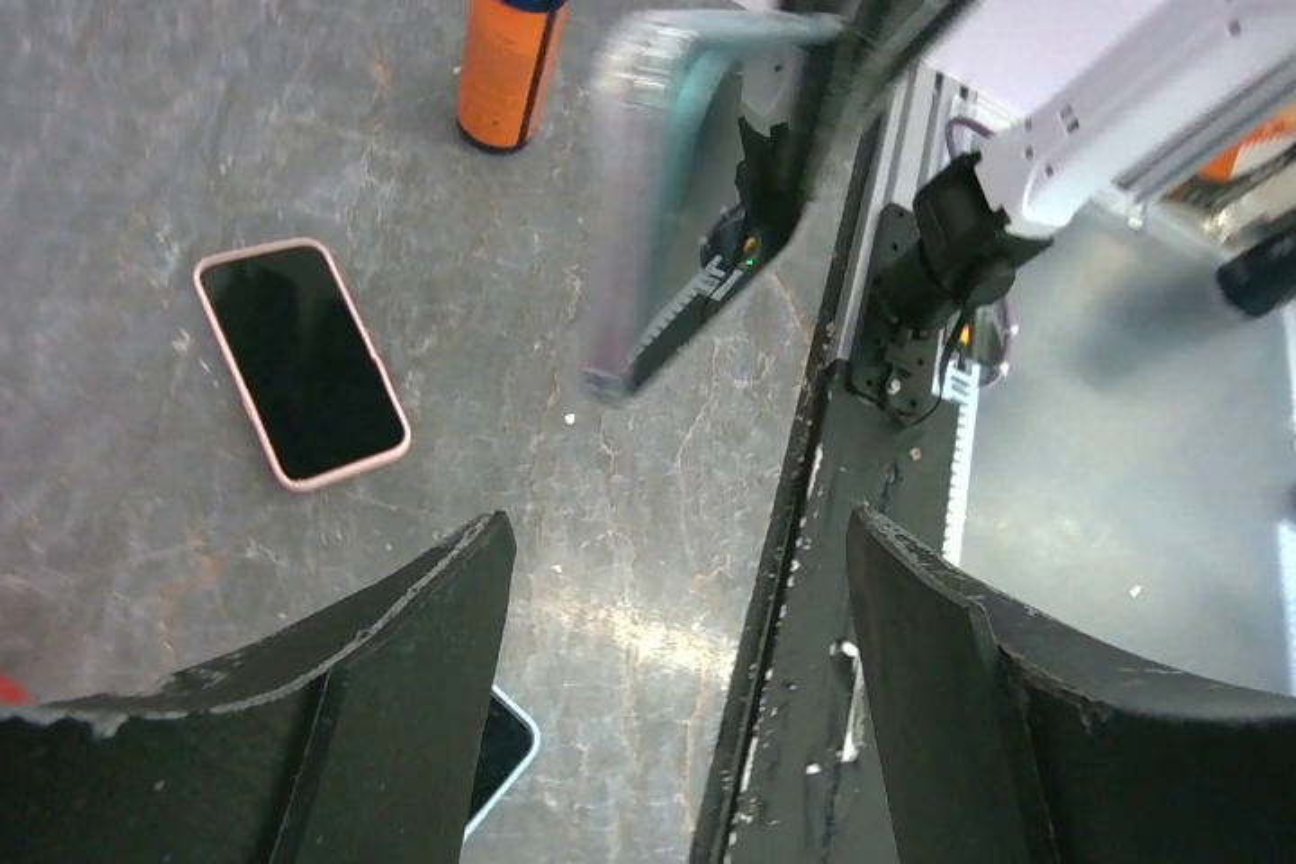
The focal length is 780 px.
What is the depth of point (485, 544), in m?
0.13
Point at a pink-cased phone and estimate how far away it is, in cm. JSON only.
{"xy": [218, 260], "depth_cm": 45.3}
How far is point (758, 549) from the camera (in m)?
0.52
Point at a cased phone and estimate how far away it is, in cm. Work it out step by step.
Location: (308, 373)
Endpoints: (237, 386), (365, 331)
Size in pixels = √((365 - 237)² + (386 - 331)²) = 139 px
Actual size ≈ 7.6 cm
Distance = focal length × actual size / size in pixels = 780 × 7.6 / 139 = 42.6 cm
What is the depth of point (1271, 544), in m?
0.70
